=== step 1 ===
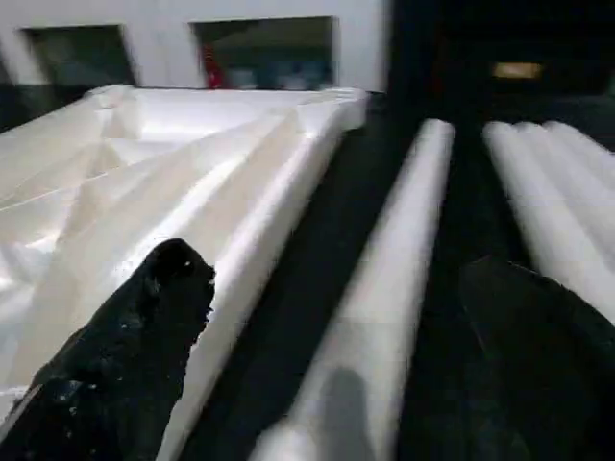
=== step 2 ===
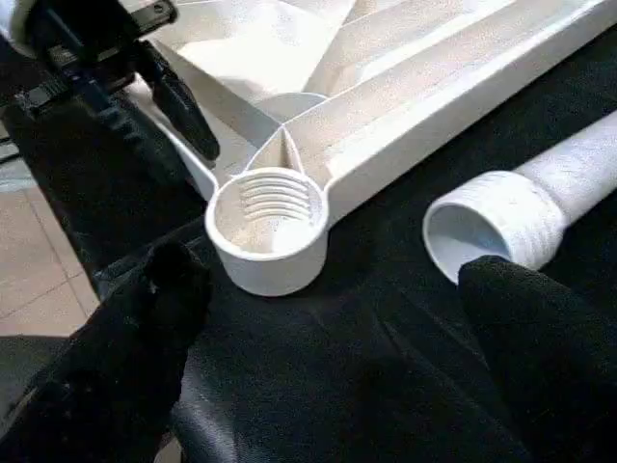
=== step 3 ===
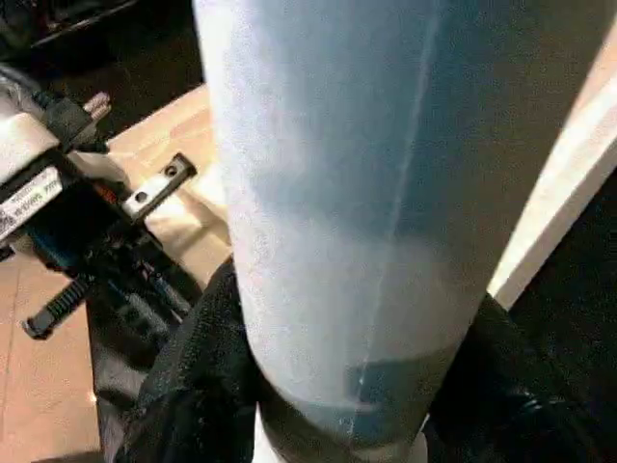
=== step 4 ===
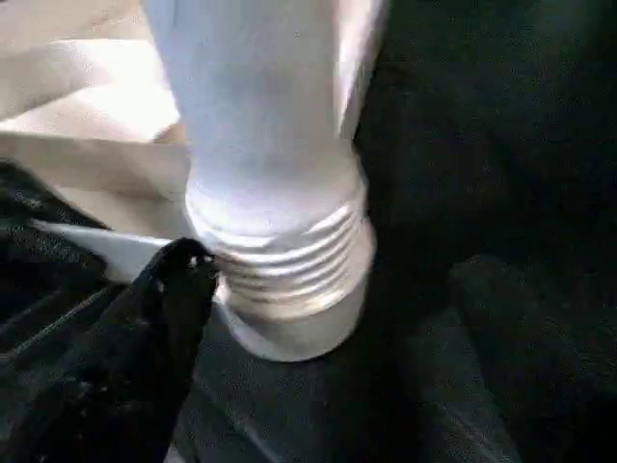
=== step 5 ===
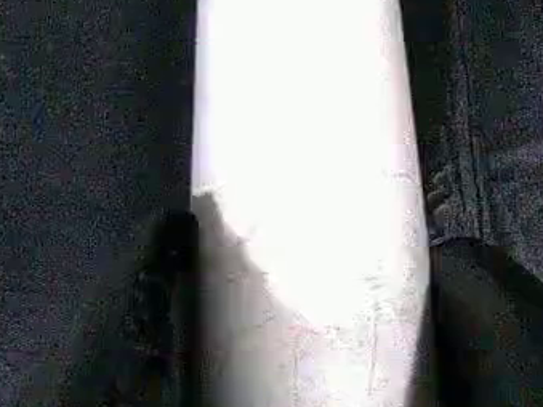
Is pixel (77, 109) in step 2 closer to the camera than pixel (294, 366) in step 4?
no
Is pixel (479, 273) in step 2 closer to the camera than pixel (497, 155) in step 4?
yes
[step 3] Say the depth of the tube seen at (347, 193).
44 mm
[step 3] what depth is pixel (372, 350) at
61 mm
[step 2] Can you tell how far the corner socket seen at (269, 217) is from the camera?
214 mm
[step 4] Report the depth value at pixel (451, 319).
160 mm
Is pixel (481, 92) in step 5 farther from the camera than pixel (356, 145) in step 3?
yes
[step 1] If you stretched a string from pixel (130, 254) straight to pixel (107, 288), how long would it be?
37 mm
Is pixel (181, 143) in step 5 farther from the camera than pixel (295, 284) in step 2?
no
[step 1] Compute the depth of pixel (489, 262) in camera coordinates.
88 mm
